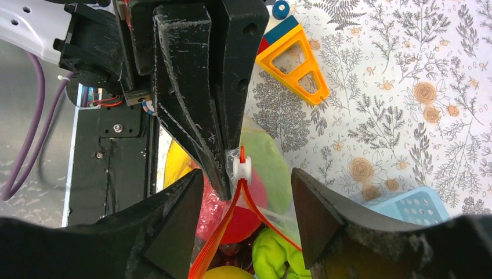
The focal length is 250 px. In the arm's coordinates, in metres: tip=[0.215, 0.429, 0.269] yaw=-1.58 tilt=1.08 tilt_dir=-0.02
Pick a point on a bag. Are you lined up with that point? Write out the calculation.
Bag: pixel (263, 192)
Spot straight below the gripper: (247, 173)
Offset right in the picture ≈ 0.014 m
Offset up in the picture ≈ -0.010 m
Picture right, in the arm's axes = (cos(yaw), sin(yaw)) = (cos(-1.58), sin(-1.58)) = (-0.009, -1.000)
Picture up, in the arm's axes = (-sin(yaw), cos(yaw)) = (1.000, -0.009)
Move = offset right × picture right + offset up × picture up = 0.014 × (-0.009, -1.000) + (-0.010) × (1.000, -0.009) = (-0.010, -0.014) m
New position = tip + move = (0.215, 0.429) + (-0.010, -0.014) = (0.205, 0.415) m
Length of the move = √((-0.010)² + (-0.014)²) = 0.017 m
Lined up (within 0.02 m)? 0.017 < 0.02, so yes
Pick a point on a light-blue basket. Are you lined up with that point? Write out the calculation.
Light-blue basket: pixel (414, 206)
Spot straight below the gripper: (247, 173)
Offset right in the picture ≈ 0.237 m
Offset up in the picture ≈ -0.031 m
Picture right, in the arm's axes = (cos(yaw), sin(yaw)) = (cos(-1.58), sin(-1.58)) = (-0.009, -1.000)
Picture up, in the arm's axes = (-sin(yaw), cos(yaw)) = (1.000, -0.009)
Move = offset right × picture right + offset up × picture up = 0.237 × (-0.009, -1.000) + (-0.031) × (1.000, -0.009) = (-0.033, -0.237) m
New position = tip + move = (0.215, 0.429) + (-0.033, -0.237) = (0.182, 0.192) m
Length of the move = √((-0.033)² + (-0.237)²) = 0.239 m
Lined up (within 0.02 m)? 0.239 ≥ 0.02, so no
